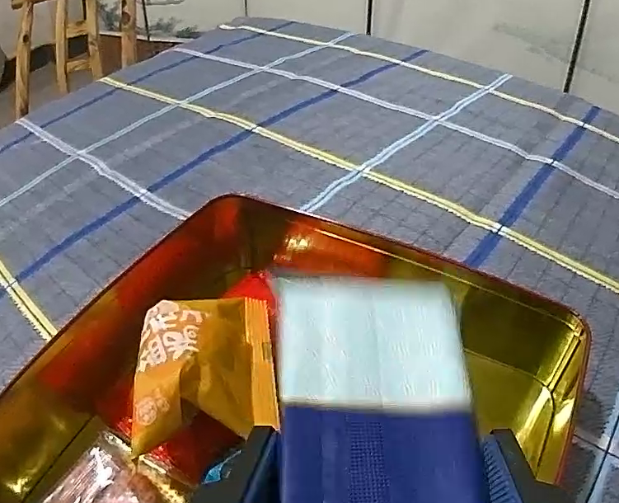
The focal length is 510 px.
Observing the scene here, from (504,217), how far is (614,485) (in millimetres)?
181

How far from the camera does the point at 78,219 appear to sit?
1.037 feet

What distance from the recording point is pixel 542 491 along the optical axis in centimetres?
8.4

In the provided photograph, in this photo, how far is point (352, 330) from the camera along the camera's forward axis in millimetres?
132

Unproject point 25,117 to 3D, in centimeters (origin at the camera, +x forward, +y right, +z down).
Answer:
(47.0, -30.6, -14.8)

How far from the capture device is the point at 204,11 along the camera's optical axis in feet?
5.027

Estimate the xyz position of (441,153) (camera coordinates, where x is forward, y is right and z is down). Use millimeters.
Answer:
(363, 96, -74)

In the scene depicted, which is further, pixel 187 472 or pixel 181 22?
pixel 181 22

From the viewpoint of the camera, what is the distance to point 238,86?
0.475 meters

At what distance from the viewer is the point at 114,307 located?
0.642 ft

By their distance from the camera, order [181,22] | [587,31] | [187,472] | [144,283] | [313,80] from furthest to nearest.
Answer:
[181,22], [587,31], [313,80], [144,283], [187,472]

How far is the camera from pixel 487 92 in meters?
0.463

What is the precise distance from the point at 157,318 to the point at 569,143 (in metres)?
0.363

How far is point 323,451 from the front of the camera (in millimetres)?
107

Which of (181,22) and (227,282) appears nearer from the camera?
(227,282)

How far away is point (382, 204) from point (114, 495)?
0.227 metres

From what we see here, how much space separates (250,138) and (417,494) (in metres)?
0.329

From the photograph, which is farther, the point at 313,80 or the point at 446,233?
the point at 313,80

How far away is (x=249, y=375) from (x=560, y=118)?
0.392 m

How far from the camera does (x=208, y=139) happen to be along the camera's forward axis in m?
0.388

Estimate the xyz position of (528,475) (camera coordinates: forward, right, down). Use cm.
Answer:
(8.9, 4.4, 4.5)

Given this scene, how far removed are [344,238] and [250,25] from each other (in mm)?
554

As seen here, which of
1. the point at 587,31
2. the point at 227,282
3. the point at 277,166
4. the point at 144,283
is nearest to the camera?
the point at 144,283
